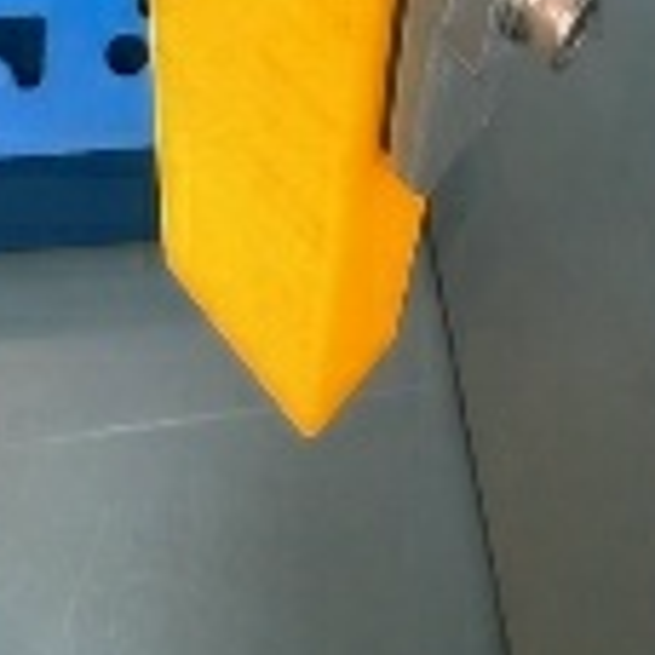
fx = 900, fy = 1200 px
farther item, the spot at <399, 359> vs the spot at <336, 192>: spot at <399, 359>
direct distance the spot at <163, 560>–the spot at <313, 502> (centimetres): 5.8
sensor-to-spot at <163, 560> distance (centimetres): 33.8
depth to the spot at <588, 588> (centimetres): 31.4
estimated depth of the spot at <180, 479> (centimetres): 35.0
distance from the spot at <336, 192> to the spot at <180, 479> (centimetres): 22.8
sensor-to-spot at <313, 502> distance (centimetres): 35.2
